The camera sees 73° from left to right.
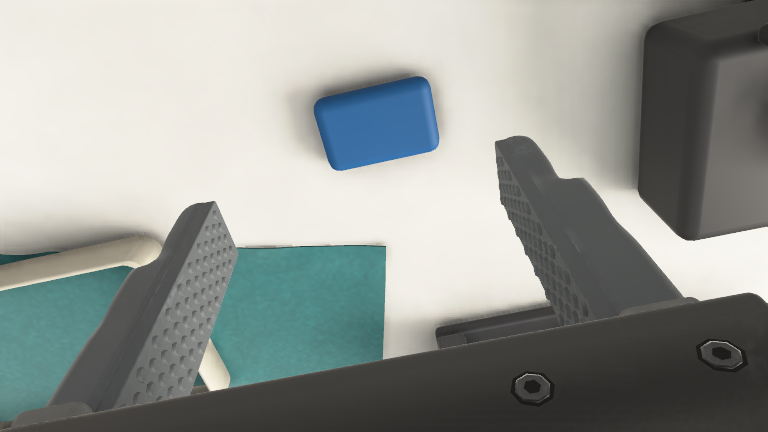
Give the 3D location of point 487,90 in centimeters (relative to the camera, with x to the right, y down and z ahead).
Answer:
(5.3, -6.5, 26.6)

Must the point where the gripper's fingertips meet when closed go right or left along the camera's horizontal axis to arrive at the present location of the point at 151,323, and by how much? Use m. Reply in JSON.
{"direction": "left", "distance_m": 0.041}

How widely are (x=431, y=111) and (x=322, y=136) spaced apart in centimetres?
5.7

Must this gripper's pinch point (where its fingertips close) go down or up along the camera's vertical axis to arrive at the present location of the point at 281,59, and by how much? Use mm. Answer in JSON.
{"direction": "up", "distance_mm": 72}

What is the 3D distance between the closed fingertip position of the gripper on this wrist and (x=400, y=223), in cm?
15.4

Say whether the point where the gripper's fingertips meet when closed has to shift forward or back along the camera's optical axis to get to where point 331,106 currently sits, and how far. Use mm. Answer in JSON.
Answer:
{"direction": "forward", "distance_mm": 101}

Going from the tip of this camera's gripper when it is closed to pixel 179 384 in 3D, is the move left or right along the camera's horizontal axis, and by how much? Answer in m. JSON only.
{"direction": "left", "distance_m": 0.036}

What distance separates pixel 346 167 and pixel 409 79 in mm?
55

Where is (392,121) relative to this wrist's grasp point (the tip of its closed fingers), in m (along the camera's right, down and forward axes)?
(0.011, -0.042, 0.105)

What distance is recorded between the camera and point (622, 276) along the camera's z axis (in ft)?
0.286

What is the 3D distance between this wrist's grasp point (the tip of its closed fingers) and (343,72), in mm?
126

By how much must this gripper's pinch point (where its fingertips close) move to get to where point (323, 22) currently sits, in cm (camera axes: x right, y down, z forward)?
(-2.2, -8.8, 9.3)

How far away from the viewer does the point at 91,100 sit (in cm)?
26.0

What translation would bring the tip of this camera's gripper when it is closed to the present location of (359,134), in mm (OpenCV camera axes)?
(-5, -36, 108)

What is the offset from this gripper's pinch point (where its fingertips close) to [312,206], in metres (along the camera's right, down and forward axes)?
(-0.034, -0.001, 0.144)

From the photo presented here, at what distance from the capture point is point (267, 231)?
0.304 metres

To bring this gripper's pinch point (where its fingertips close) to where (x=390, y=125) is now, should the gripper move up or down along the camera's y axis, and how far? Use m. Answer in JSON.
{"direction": "up", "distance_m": 0.041}

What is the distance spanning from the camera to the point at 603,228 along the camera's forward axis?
0.328 ft

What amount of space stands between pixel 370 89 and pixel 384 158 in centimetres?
3.6

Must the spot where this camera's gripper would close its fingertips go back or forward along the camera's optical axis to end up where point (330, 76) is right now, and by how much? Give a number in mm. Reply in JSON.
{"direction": "forward", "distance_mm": 106}
